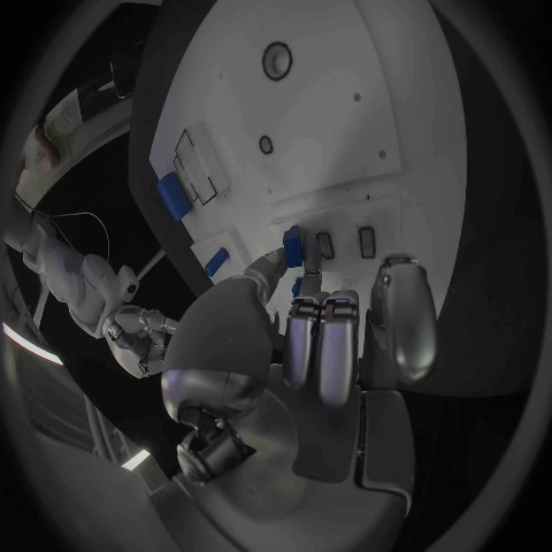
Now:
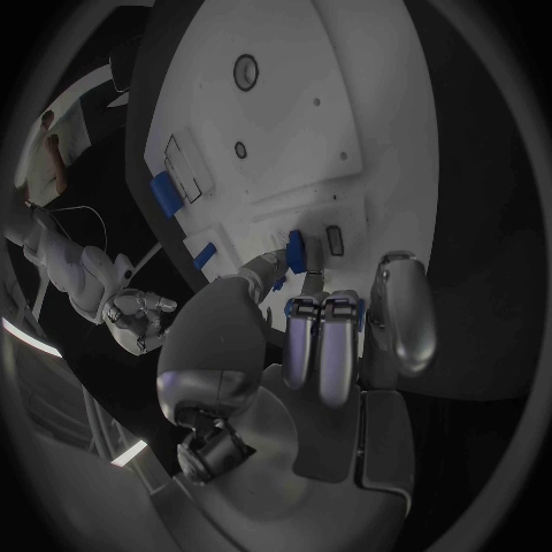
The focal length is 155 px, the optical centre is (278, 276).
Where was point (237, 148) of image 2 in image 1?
[262, 143]
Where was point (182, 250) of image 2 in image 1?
[189, 257]
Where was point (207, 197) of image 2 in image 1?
[221, 198]
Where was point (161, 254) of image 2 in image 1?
[165, 262]
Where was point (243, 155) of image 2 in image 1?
[268, 151]
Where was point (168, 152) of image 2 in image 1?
[179, 149]
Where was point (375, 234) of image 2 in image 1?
[407, 235]
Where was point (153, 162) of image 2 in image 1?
[159, 164]
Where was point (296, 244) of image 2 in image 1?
[325, 247]
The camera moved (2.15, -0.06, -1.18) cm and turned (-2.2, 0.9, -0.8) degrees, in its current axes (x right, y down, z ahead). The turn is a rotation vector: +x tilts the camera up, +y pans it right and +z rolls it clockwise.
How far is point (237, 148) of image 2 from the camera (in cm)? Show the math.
Same point in image 1: (262, 143)
Lens distortion: too large to triangulate
Depth ≈ 11.2 cm
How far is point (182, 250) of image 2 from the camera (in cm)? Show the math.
Same point in image 1: (189, 257)
Lens distortion: too large to triangulate
Depth ≈ 38.2 cm
